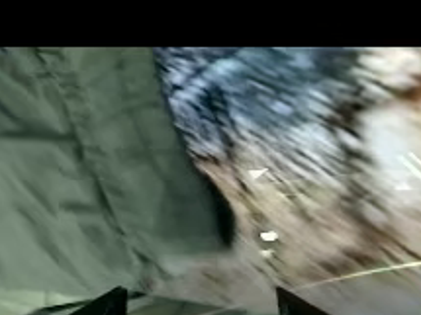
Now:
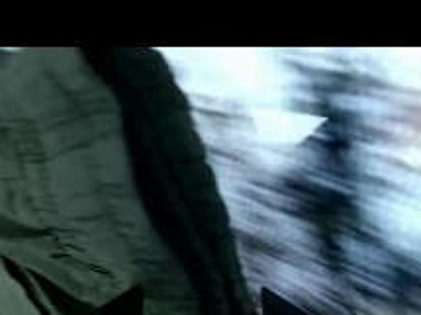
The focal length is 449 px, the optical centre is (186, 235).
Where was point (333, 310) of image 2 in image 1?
on the gripper
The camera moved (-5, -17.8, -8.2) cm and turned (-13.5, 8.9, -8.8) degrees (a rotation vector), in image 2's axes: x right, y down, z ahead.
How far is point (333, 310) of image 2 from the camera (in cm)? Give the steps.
Same point in image 1: it moves with the camera, so can't triangulate
Estimated depth ~ 14.3 cm
